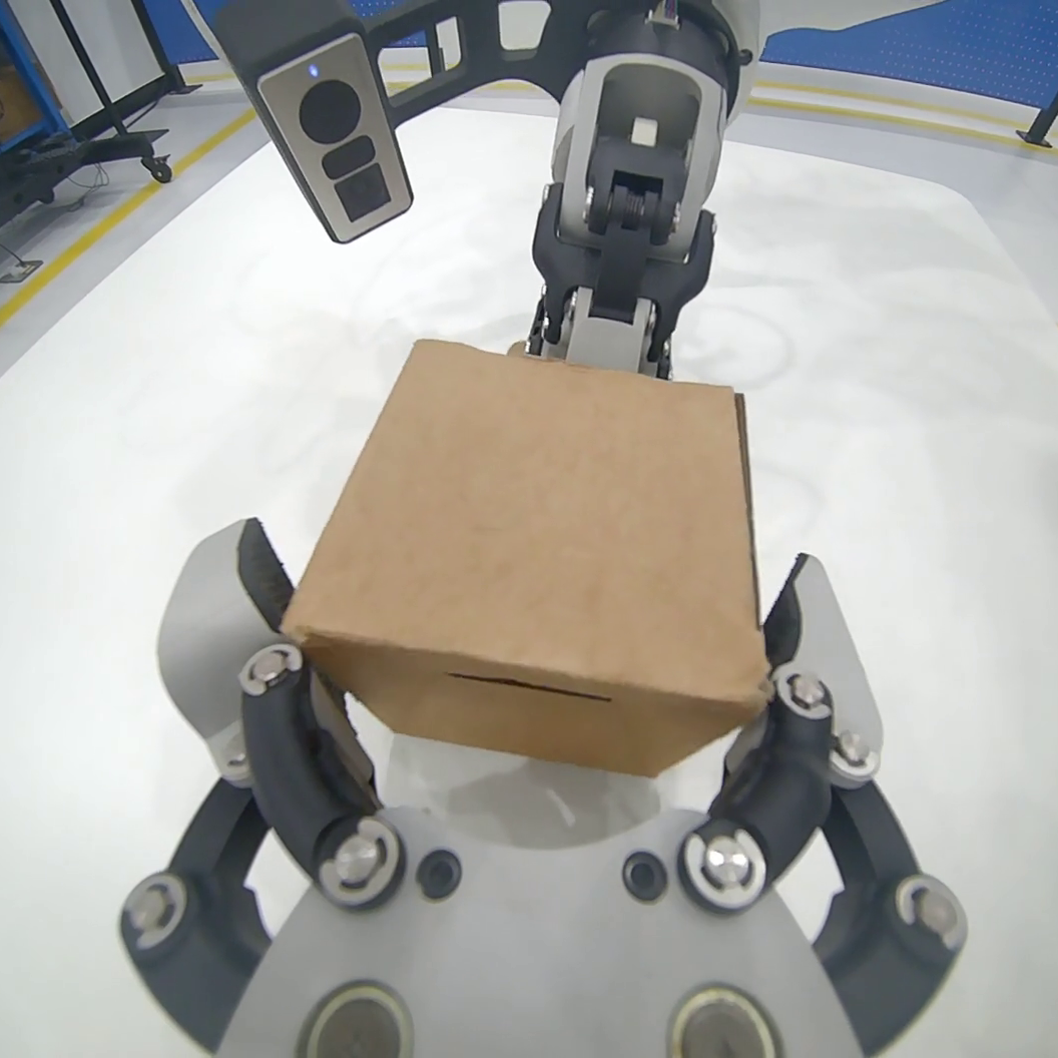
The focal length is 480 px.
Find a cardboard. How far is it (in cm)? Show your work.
Location: (529, 571)
Opposite edges: (328, 525), (756, 593)
Size in the image = sqrt((756 - 328)^2 + (593 - 525)^2) = 433 px
Actual size ≈ 8.3 cm
Distance = focal length * actual size / size in the image = 480 * 8.3 / 433 = 9.2 cm
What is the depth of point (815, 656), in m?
0.09
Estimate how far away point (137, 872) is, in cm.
12.3
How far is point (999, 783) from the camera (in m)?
0.14
